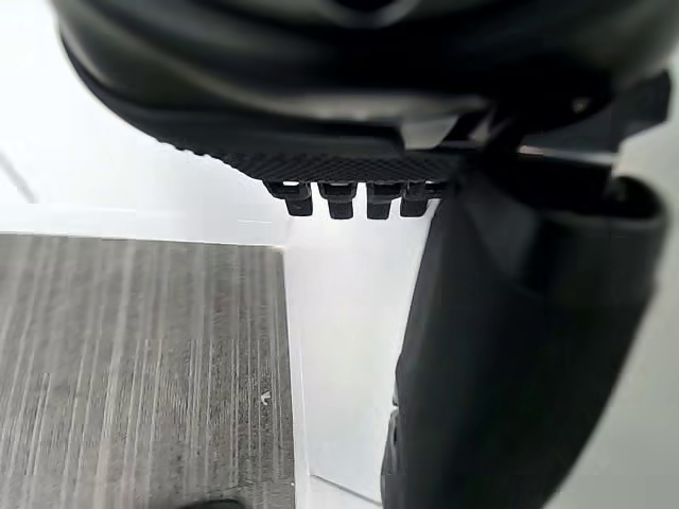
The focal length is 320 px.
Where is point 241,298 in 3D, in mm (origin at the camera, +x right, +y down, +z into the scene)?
(-218, 55, 616)

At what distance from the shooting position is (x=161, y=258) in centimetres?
59.4

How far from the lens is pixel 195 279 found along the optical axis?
0.601 meters

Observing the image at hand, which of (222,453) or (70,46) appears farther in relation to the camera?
(222,453)

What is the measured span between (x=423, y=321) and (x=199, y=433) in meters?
0.574

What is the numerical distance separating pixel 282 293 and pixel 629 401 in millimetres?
592

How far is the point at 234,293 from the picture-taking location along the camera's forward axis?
0.616 metres

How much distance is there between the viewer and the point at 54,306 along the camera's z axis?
506 mm

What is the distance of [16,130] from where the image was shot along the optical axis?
35.3 centimetres

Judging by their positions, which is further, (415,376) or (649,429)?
(649,429)

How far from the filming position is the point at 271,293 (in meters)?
0.641

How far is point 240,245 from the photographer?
2.157 feet

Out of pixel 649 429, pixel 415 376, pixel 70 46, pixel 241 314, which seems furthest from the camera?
pixel 241 314

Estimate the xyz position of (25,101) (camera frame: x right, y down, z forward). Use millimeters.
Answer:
(-344, -178, 322)

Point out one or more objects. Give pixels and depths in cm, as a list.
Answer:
- grey floor [138,372]: 51.1 cm

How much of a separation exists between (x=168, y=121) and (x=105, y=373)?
1.995 feet

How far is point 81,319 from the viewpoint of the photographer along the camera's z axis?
512mm

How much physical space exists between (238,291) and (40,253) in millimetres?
322
